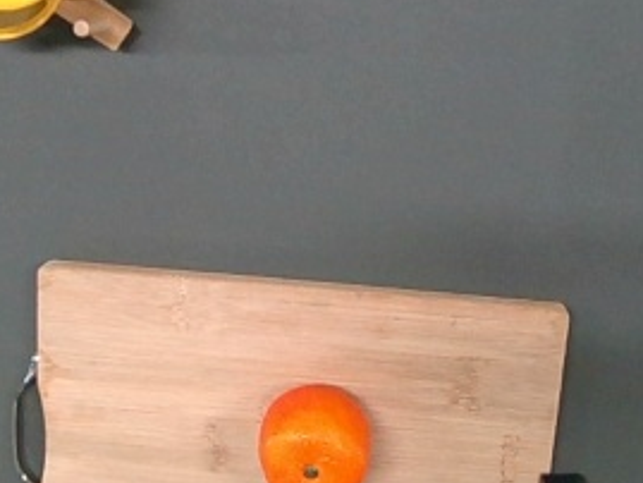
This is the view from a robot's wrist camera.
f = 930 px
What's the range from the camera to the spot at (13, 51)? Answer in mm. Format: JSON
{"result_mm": 563}

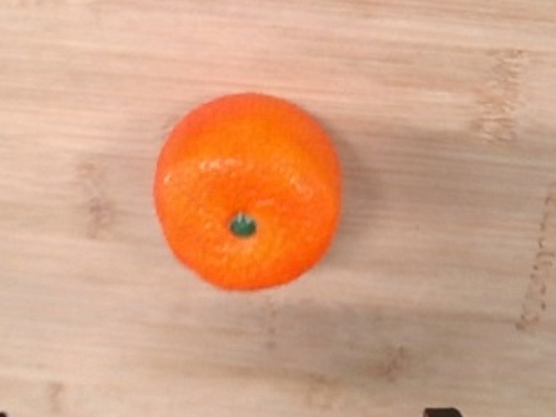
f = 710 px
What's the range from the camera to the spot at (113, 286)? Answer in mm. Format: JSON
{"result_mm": 306}

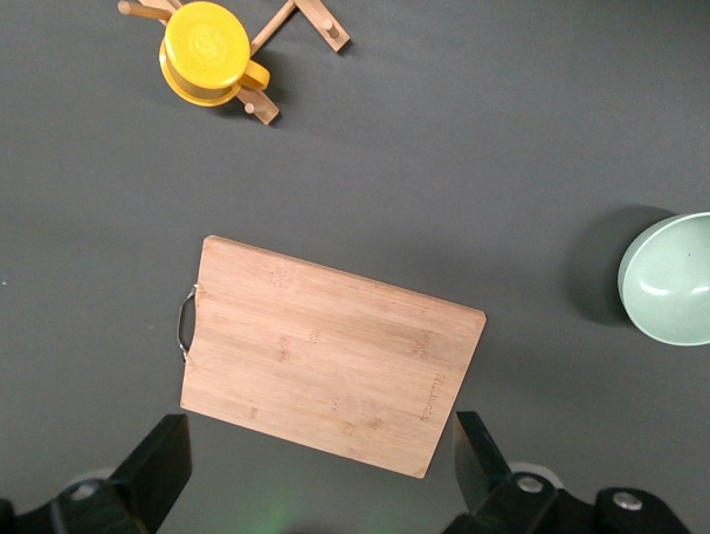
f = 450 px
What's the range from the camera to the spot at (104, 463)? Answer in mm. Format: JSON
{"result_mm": 646}

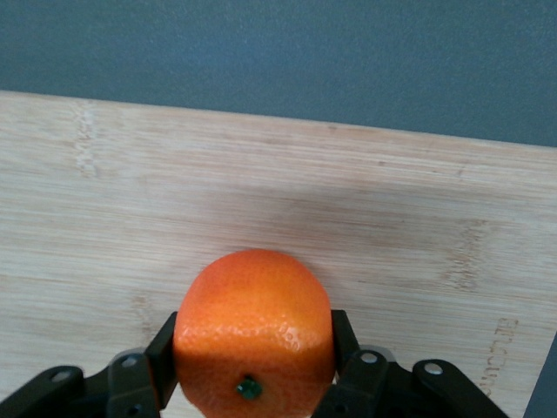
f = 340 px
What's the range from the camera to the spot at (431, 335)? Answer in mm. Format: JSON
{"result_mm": 174}

